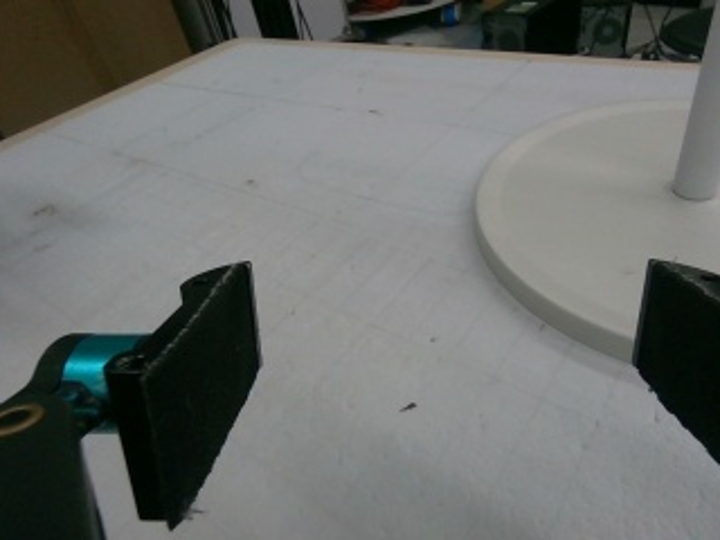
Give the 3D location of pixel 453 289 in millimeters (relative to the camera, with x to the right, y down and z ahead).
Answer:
(43, 9, 220)

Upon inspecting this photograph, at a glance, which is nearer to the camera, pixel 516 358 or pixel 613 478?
pixel 613 478

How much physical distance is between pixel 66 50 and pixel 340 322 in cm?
181.8

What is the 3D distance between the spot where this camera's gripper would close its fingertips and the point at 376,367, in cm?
9.1

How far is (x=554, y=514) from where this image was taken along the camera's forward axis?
13.9cm

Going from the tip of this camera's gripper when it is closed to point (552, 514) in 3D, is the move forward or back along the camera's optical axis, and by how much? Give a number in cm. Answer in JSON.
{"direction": "forward", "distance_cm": 2.8}

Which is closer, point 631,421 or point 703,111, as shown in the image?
point 631,421

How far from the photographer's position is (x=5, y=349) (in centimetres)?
25.4

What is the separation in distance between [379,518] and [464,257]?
0.413 ft

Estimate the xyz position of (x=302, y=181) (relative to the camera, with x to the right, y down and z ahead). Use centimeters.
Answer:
(-3.7, -5.9, 32.6)

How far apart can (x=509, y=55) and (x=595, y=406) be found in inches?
14.46

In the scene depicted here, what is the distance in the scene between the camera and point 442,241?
247 millimetres

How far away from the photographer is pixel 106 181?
387 mm

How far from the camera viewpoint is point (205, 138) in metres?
0.42

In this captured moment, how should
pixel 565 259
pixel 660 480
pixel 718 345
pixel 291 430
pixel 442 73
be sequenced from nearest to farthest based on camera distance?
pixel 718 345, pixel 660 480, pixel 291 430, pixel 565 259, pixel 442 73

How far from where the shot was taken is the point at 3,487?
50mm

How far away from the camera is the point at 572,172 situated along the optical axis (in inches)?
9.87

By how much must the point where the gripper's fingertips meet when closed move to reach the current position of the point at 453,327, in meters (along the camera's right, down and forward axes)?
(0.022, 0.018, 0.091)

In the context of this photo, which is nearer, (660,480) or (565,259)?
(660,480)

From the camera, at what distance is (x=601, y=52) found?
4.989 feet

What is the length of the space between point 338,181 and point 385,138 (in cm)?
6.0

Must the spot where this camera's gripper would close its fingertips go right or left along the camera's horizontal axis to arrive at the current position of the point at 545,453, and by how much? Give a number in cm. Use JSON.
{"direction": "right", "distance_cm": 4.3}

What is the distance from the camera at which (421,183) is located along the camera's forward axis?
293 millimetres

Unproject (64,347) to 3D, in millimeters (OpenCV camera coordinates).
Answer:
(-46, 12, 79)

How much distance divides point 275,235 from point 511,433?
0.17 metres

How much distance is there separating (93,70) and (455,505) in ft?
6.34

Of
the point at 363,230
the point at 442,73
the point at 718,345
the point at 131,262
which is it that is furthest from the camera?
the point at 442,73
